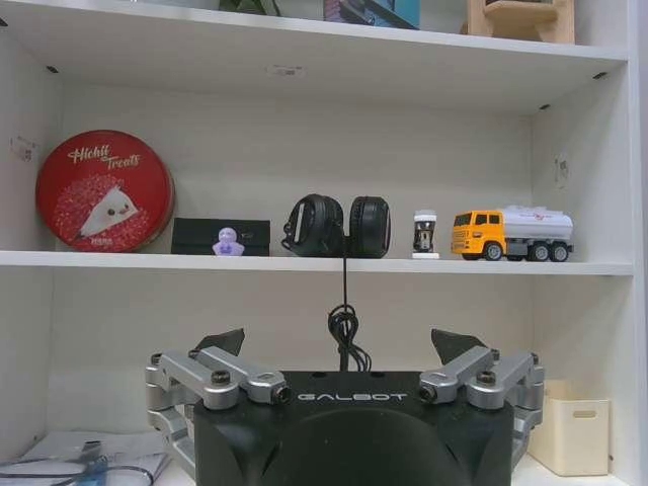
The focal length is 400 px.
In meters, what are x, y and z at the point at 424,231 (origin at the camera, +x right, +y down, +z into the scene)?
(0.171, -0.022, 0.641)

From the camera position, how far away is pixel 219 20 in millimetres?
550

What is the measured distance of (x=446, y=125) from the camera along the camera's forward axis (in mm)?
842

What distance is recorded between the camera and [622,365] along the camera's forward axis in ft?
2.062

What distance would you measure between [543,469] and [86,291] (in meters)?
0.859

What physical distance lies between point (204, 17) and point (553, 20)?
60.8 centimetres

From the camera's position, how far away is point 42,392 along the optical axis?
27.46 inches

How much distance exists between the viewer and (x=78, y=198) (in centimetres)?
66.7

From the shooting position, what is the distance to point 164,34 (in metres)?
0.580

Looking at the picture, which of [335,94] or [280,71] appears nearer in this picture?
[280,71]

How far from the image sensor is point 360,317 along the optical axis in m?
0.797

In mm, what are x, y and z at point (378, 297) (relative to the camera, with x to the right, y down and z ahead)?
(120, 106, 805)

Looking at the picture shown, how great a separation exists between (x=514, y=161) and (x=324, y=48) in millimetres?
503

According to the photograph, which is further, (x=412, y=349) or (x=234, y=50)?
(x=412, y=349)

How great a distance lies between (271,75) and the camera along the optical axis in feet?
2.301

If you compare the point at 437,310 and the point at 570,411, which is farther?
the point at 437,310

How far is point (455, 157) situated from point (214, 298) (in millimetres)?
576

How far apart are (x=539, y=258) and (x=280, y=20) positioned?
55.6 cm

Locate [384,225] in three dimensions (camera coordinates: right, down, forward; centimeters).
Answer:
(9.7, -3.0, 59.2)

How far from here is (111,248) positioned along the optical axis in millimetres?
668

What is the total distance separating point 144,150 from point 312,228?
34.6 centimetres
